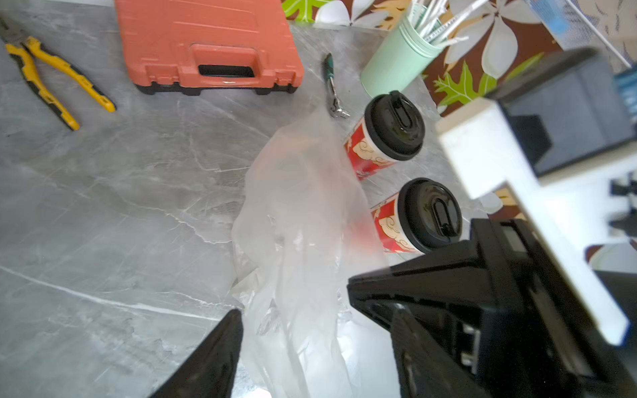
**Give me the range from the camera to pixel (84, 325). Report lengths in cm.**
25.0 cm.

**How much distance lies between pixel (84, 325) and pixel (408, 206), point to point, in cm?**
38.6 cm.

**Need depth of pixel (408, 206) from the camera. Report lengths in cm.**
26.3 cm.

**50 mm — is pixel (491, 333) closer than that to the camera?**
No.

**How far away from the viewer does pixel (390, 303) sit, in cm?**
13.3 cm.

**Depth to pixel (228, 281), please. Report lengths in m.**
0.319 m.

